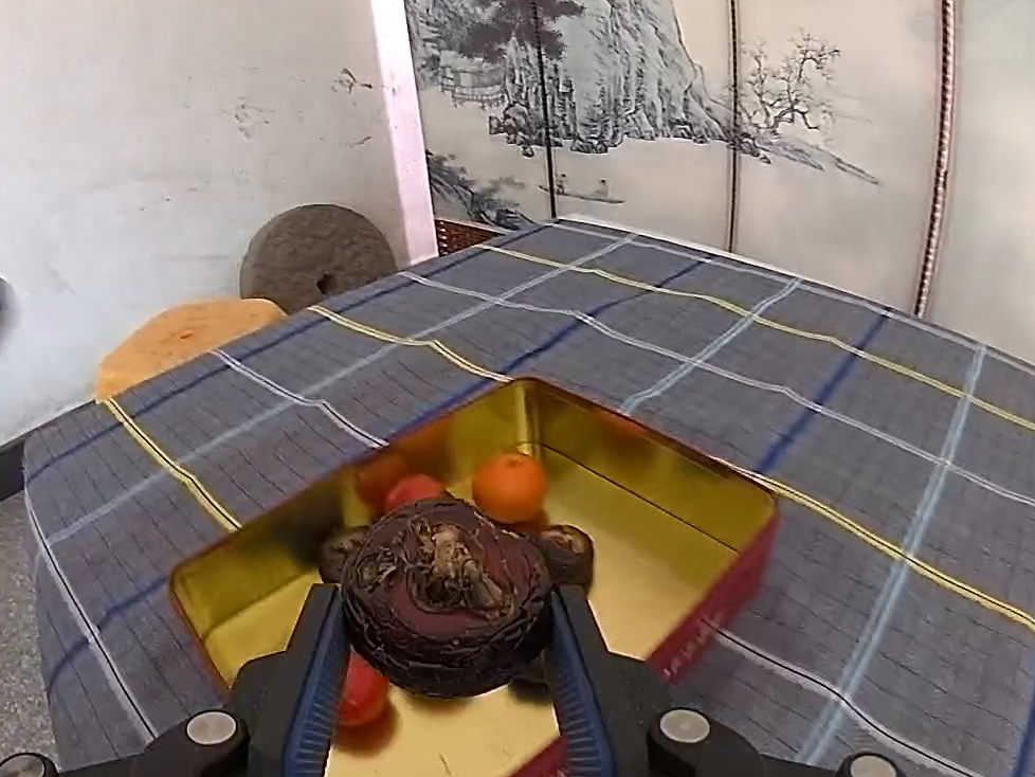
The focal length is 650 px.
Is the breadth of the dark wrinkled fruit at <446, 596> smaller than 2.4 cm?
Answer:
Nope
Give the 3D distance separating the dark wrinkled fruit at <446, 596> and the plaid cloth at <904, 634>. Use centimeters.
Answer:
About 27.1 cm
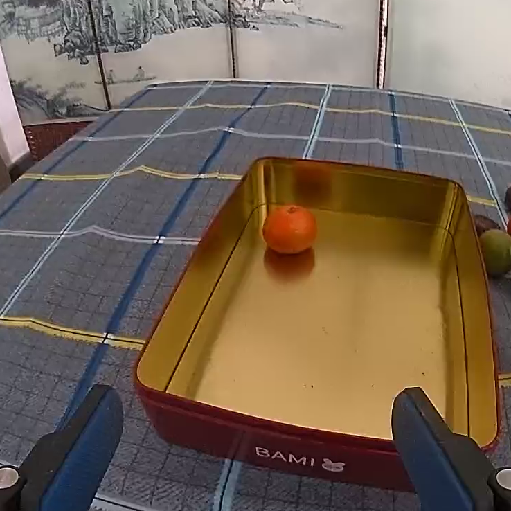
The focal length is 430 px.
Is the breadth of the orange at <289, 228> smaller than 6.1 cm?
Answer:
Yep
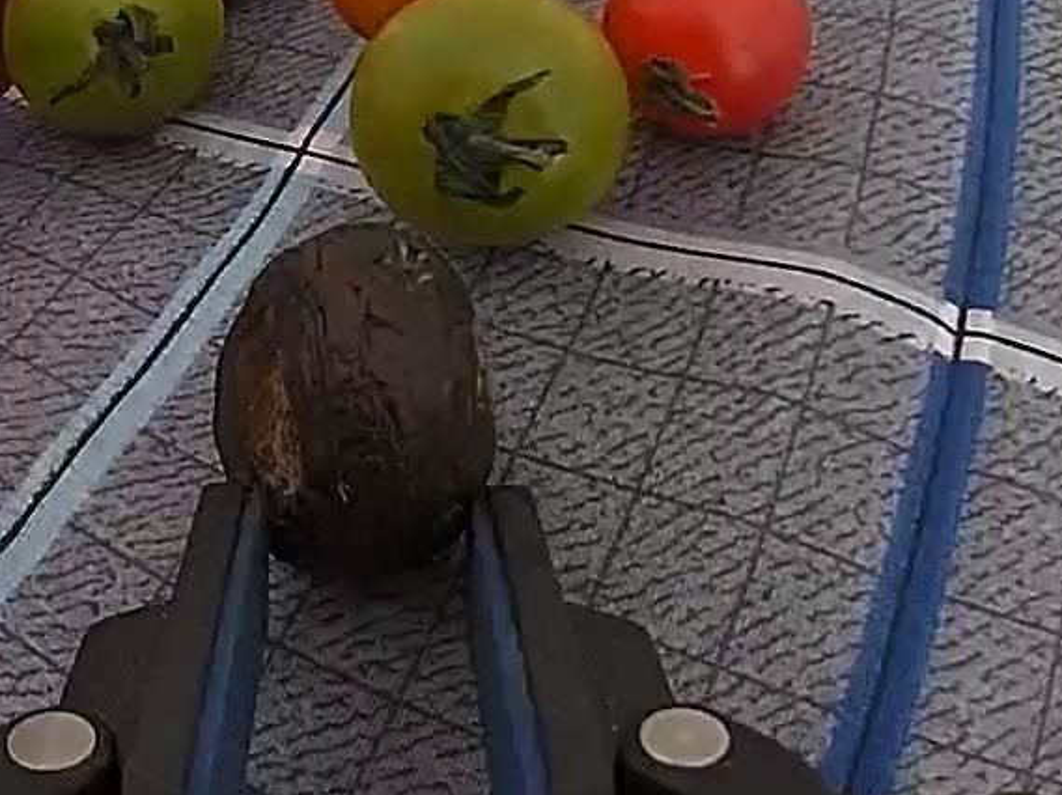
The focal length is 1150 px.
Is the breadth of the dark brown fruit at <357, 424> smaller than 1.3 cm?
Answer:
Nope
